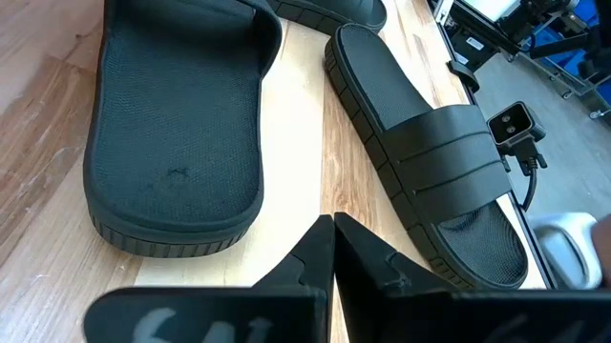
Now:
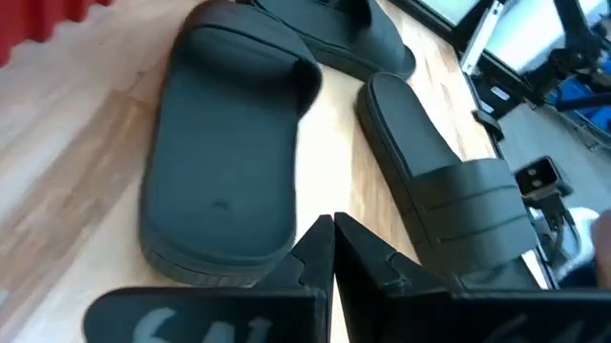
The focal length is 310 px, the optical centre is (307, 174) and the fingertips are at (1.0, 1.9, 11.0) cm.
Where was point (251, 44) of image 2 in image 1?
out of view
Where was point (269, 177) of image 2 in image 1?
[230, 139]
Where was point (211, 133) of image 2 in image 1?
[162, 97]
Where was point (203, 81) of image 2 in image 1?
[149, 40]
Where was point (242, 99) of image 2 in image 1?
[195, 59]
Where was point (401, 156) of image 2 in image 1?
[373, 110]
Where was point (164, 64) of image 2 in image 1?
[102, 23]
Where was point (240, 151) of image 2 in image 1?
[196, 115]
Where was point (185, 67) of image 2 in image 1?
[127, 25]
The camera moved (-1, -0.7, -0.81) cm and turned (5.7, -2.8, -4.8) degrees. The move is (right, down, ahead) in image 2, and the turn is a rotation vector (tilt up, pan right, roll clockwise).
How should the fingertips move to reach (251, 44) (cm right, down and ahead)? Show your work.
In image 1: out of view, so can't triangulate
Estimated depth ≈ 23.0 cm
Right of the camera ≈ -4.2 cm
Down from the camera ≈ -9.8 cm
From the fingertips = (right, down, depth) − fingertips = (-4.2, -9.8, 23.0) − (1.0, 1.9, 11.0) = (-5.2, -11.7, 12.0) cm
If I closed now, would that point be between the fingertips? no
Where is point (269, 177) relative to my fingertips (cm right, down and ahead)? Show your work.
In image 1: (230, 139)
Lens distortion: small
Without the rotation = (230, 139) rotated by (-5.7, 2.8, 4.8) degrees = (248, 165)
Shift in x = 248 − 269 = -21 px
Pixels from centre = 248 − 307 = -59 px
Depth = (focal length × move right − pixels from centre × move ahead) / shift = (310 × (-1) − (-59) × (-0.81)) / (-21) = (-310 − 47.79) / (-21) = -357.79 / (-21) = 17.0 cm
Right of the camera = (x − centre x) × depth / focal length = (269 − 307) × 17.0 / 310 = -2.1 cm
Down from the camera = (y − centre y) × depth / focal length = (177 − 174) × 17.0 / 310 = 0.2 cm
From the fingertips = (right, down, depth) − fingertips = (-2.1, 0.2, 17.0) − (1.0, 1.9, 11.0) = (-3.1, -1.7, 6.0) cm
If I closed now, would that point be between the fingertips? no
